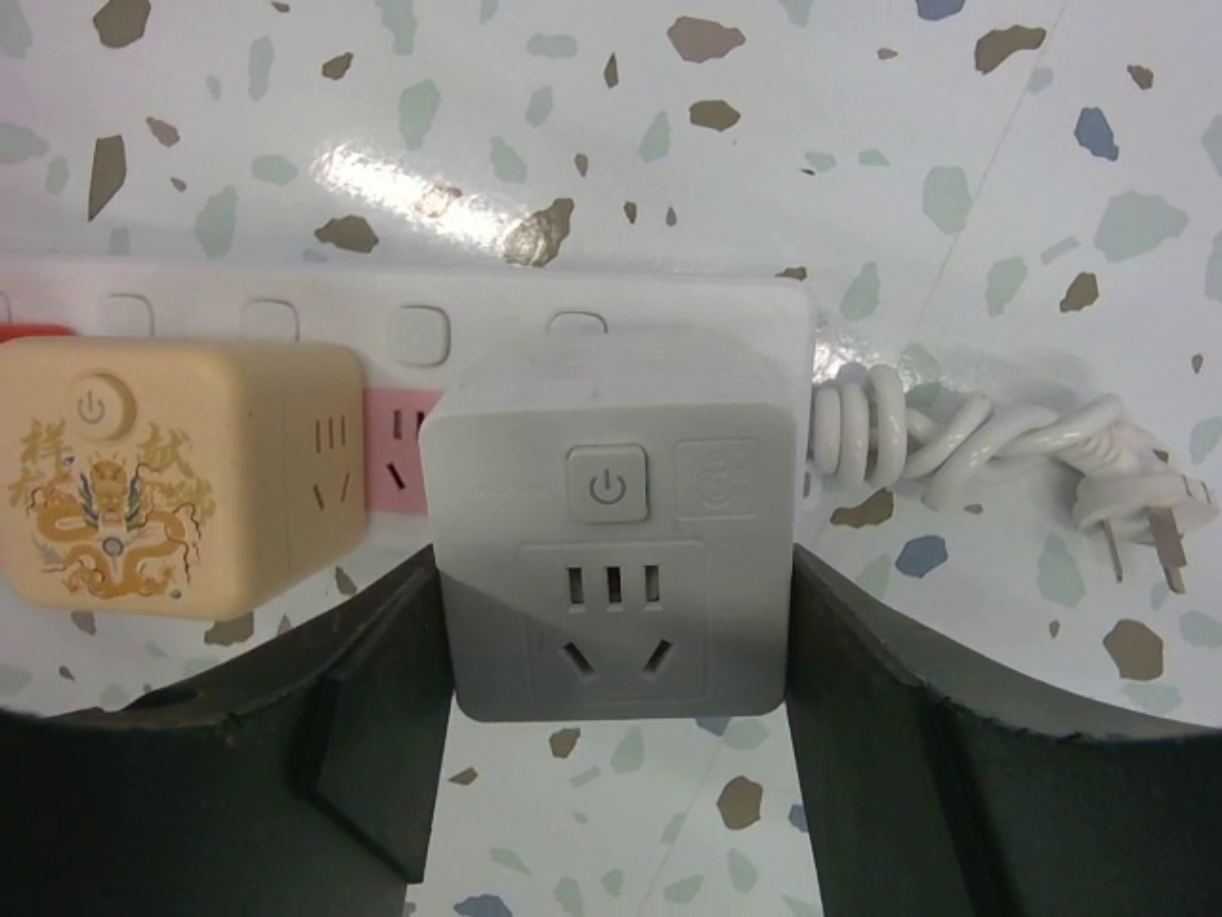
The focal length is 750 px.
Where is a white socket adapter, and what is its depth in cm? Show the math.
Position in the image: (608, 472)
Endpoints: (431, 530), (794, 518)
Span in the image = sqrt((794 - 431)^2 + (530 - 518)^2) = 363 px
True span: about 5.8 cm
Distance from the camera = focal length * true span / span in the image = 750 * 5.8 / 363 = 12.0 cm
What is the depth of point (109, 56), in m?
0.222
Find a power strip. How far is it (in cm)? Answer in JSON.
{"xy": [417, 325], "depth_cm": 19.7}
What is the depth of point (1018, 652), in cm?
22.9
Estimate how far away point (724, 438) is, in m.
0.116
